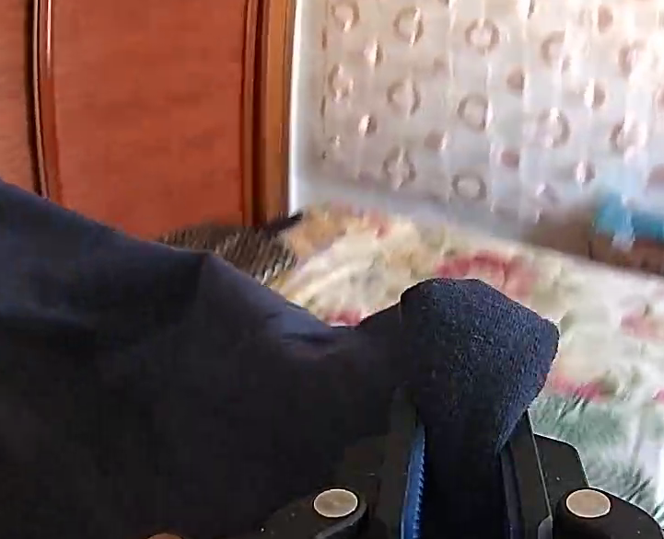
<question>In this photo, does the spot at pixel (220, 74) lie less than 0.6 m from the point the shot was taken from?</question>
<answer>No.</answer>
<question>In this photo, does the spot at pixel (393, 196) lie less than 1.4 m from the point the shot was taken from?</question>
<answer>No.</answer>
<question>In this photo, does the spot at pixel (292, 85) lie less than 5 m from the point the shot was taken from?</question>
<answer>Yes.</answer>
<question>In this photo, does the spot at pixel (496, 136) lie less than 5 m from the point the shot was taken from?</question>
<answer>Yes.</answer>
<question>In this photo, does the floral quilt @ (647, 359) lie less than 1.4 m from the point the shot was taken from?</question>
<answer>Yes.</answer>
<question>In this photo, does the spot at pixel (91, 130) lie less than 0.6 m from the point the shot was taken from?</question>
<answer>No.</answer>
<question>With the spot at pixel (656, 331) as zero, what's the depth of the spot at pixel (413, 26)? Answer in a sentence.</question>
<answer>The spot at pixel (413, 26) is farther from the camera than the spot at pixel (656, 331) by 0.99 m.</answer>
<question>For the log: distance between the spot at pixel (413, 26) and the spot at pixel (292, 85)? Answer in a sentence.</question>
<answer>Measured in 3D, the distance from the spot at pixel (413, 26) to the spot at pixel (292, 85) is 0.65 m.</answer>
